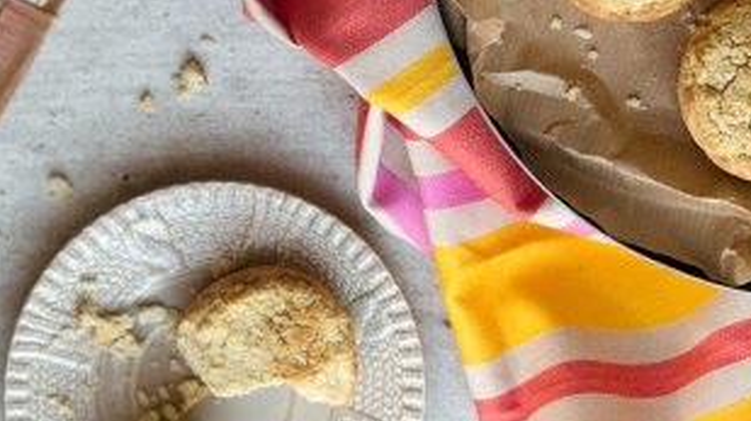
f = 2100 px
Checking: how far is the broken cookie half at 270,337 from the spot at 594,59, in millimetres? roughly 152 millimetres
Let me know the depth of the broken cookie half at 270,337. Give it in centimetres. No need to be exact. 70 centimetres from the camera.
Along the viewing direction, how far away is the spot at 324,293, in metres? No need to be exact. The depth is 0.71 metres.
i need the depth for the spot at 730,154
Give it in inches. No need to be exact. Estimated at 25 inches.
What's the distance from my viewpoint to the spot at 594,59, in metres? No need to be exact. I'd estimate 0.65 metres.
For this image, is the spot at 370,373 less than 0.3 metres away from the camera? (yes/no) No.
